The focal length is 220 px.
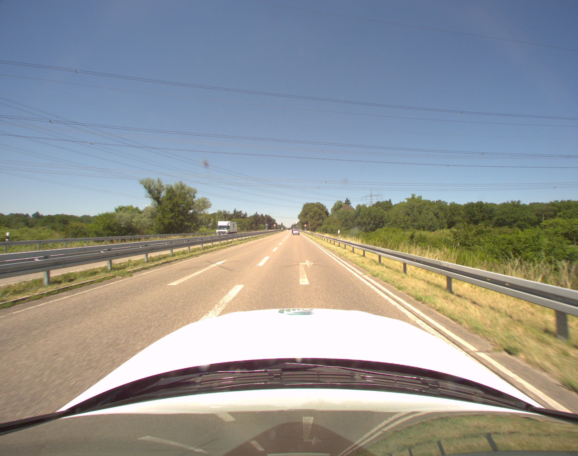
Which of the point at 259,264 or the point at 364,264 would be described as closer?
the point at 364,264

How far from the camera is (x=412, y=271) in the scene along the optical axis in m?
7.54

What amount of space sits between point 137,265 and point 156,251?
1.36 m

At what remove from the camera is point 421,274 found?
24.3 feet

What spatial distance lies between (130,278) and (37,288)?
1.96m

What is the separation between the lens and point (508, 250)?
11.2m

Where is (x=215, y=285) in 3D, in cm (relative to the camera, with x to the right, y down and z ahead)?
(-215, 159, 597)

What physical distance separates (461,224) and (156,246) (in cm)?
2189

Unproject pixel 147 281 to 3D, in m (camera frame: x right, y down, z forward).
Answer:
(-4.44, 1.64, 6.59)

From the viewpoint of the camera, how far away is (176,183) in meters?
56.8

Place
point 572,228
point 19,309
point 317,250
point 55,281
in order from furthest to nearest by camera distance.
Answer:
point 572,228 → point 317,250 → point 55,281 → point 19,309

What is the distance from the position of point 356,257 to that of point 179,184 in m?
57.0

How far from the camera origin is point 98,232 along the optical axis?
142 ft

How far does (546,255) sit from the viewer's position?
10.7 meters

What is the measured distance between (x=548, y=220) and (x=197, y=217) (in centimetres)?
8772

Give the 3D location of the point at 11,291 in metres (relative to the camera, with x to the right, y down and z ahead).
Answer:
(-6.83, 1.56, 5.25)

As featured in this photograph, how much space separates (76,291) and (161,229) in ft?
171

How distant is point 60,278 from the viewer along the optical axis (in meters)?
6.90

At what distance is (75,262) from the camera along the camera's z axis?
21.4 ft

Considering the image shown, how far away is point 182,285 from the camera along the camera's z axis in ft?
19.8

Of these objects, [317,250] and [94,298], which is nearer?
[94,298]

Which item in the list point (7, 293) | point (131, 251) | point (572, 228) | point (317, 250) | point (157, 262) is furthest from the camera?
point (572, 228)
